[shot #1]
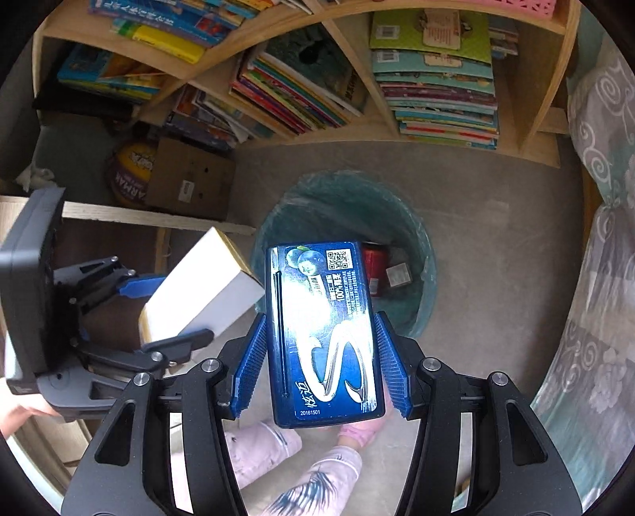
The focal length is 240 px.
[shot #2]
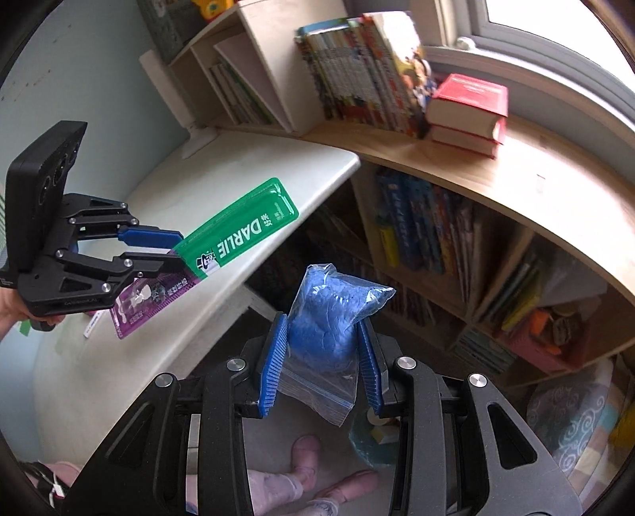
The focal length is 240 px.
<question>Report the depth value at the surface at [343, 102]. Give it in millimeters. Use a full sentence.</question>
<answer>Looking through the camera, the surface at [343, 102] is about 369mm away.</answer>
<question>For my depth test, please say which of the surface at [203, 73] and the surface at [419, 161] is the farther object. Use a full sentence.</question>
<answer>Of the surface at [203, 73] and the surface at [419, 161], the one farther from the camera is the surface at [203, 73].</answer>
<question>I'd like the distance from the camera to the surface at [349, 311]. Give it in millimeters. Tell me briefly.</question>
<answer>The surface at [349, 311] is at a depth of 110mm.</answer>
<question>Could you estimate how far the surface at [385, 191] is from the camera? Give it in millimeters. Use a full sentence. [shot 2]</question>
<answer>The distance from the camera to the surface at [385, 191] is 448mm.</answer>
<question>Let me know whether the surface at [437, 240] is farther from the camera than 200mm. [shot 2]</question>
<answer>Yes.</answer>
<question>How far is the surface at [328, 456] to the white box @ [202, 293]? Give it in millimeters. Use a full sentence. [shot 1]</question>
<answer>The distance from the surface at [328, 456] to the white box @ [202, 293] is 443mm.</answer>
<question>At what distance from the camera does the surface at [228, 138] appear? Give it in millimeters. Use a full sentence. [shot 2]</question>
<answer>In camera coordinates, the surface at [228, 138] has a depth of 515mm.</answer>
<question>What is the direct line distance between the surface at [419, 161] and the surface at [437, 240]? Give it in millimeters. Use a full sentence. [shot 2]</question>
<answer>From the surface at [419, 161] to the surface at [437, 240] it is 253mm.</answer>
